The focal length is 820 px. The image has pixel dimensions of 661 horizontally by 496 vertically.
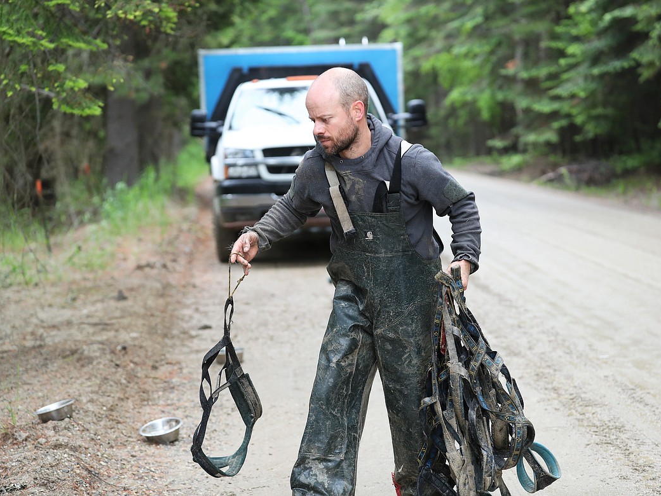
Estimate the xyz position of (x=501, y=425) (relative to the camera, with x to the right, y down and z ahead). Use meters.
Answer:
(0.71, 0.74, 3.38)

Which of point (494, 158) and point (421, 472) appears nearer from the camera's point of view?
point (421, 472)

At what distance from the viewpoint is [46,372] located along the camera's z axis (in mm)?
6026

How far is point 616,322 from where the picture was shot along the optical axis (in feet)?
23.9

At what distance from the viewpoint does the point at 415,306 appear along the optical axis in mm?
3612

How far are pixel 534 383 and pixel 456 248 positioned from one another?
8.54ft

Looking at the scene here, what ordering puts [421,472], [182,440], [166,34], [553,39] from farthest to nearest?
[553,39] → [166,34] → [182,440] → [421,472]

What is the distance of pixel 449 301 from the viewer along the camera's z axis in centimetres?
344

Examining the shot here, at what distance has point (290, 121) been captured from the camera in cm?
1087

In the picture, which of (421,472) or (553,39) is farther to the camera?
(553,39)

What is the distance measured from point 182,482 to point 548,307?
4.70 metres

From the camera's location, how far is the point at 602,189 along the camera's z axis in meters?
20.0

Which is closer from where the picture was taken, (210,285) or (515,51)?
(210,285)

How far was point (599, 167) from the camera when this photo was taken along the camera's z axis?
21412mm

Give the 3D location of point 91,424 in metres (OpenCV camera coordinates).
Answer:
(-1.47, 1.08, 5.00)

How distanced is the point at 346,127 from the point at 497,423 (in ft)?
4.55

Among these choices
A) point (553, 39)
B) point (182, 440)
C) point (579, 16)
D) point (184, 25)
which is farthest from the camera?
point (553, 39)

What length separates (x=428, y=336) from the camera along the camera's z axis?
364 centimetres

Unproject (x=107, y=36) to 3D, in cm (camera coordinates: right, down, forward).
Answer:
(-193, -182, 704)

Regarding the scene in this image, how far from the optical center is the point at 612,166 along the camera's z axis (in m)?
21.5

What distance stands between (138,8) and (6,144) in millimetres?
1669

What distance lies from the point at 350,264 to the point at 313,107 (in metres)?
0.72

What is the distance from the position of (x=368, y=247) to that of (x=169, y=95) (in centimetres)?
1449
